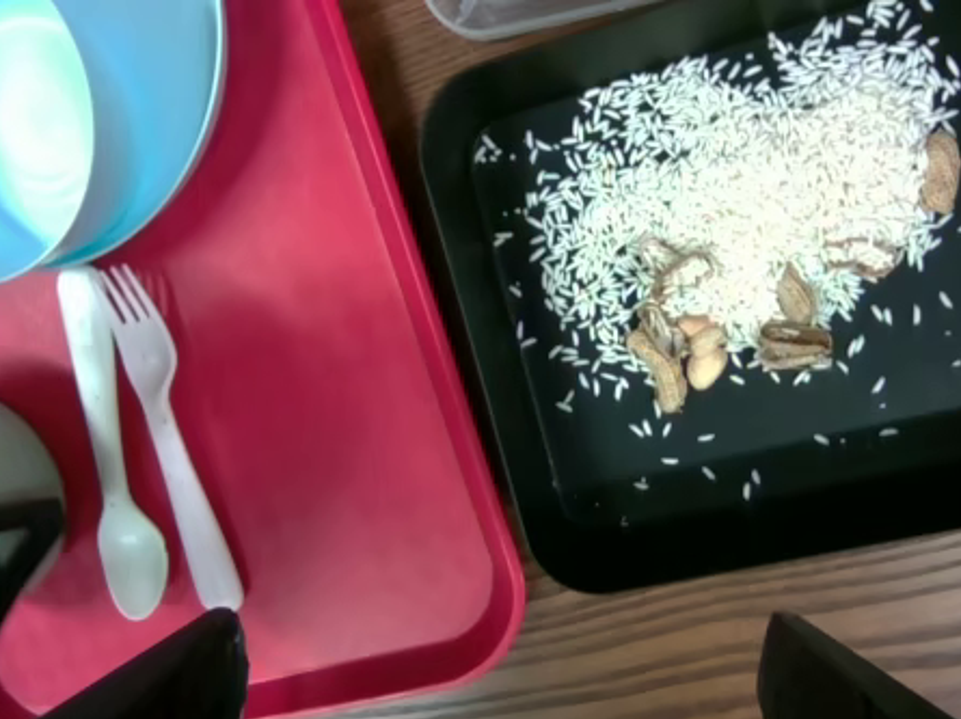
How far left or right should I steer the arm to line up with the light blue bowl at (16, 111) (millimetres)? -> 203mm left.
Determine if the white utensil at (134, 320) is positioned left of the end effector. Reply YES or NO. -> YES.
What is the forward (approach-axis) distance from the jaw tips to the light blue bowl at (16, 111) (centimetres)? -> 23.6cm.
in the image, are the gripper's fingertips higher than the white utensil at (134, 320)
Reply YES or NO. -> NO.
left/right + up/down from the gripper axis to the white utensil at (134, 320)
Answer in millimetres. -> 156mm left and 26mm down.
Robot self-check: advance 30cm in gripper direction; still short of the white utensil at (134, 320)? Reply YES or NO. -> NO.
